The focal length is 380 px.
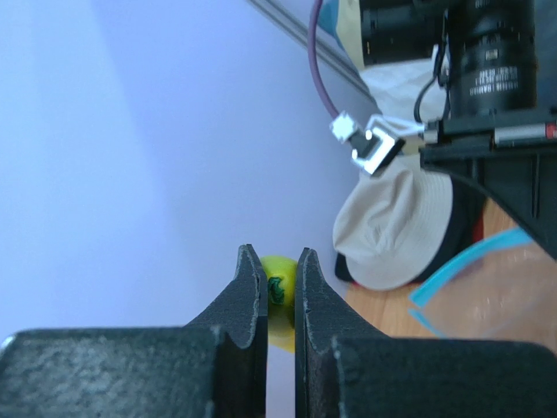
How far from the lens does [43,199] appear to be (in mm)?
553

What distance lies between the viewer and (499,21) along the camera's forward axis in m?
0.25

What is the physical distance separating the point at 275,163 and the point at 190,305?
1.065 ft

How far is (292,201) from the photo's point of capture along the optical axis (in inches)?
30.74

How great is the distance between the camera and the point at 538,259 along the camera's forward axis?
0.51 m

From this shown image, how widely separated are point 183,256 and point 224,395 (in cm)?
63.5

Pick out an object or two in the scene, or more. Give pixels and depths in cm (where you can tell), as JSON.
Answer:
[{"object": "thin purple cable", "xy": [311, 47]}, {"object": "ribbed black cylinder", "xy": [491, 60], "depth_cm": 25.3}]

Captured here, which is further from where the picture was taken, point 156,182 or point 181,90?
point 181,90

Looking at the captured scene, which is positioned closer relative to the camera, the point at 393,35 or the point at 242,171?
the point at 393,35

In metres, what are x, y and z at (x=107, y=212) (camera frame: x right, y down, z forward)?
(-0.269, 0.005, 0.596)

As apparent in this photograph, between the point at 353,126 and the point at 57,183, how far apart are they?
0.47 m

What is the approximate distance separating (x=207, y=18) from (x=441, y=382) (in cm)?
82.9

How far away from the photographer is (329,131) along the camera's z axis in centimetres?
86.4

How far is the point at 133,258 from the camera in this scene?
1.984 ft

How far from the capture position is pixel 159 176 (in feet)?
2.12

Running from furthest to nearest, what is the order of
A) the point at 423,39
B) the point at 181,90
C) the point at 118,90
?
the point at 181,90 > the point at 118,90 > the point at 423,39

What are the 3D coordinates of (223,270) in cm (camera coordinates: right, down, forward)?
(-9.9, 11.0, 67.9)

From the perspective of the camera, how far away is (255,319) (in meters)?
0.08
